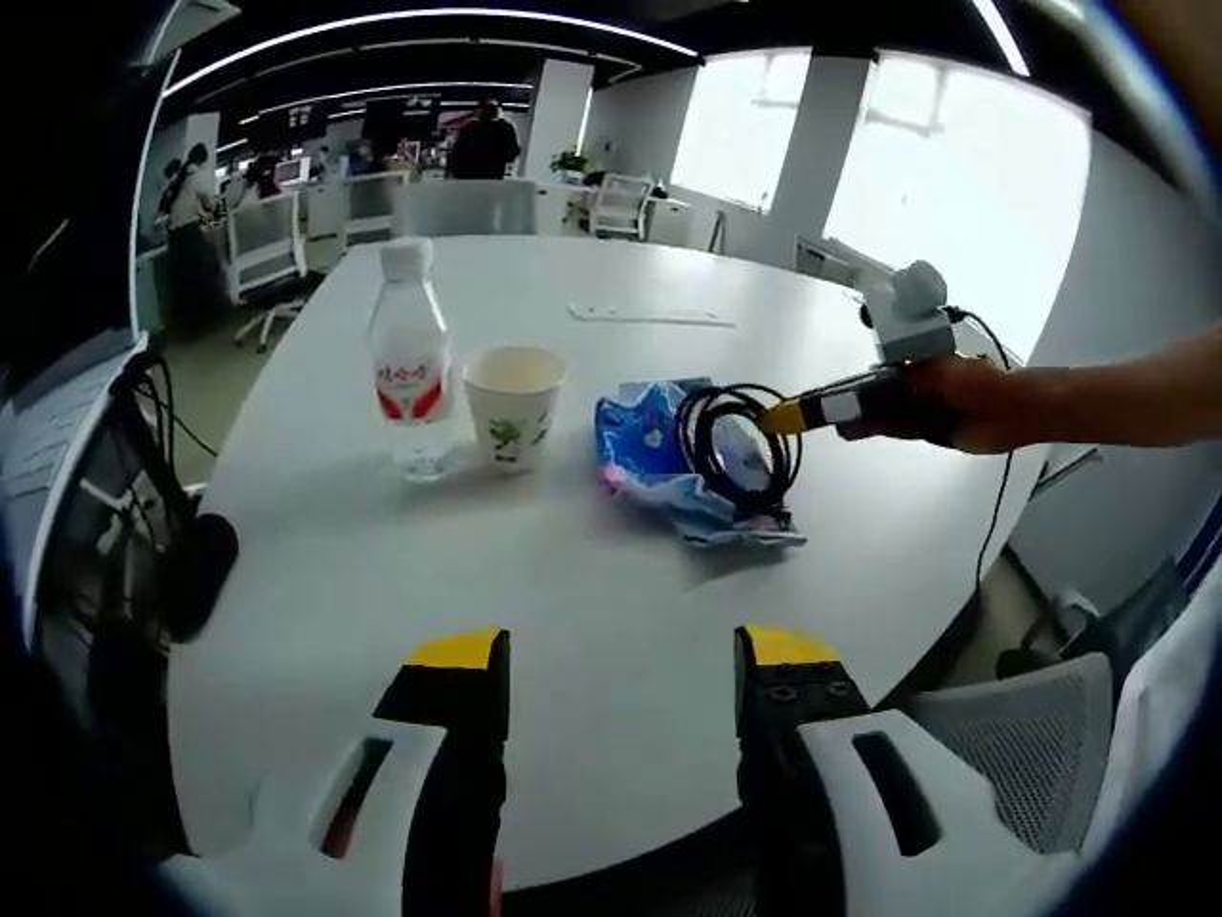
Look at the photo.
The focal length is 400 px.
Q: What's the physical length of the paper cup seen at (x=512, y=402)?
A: 3.6 inches
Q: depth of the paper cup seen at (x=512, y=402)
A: 10.1 inches
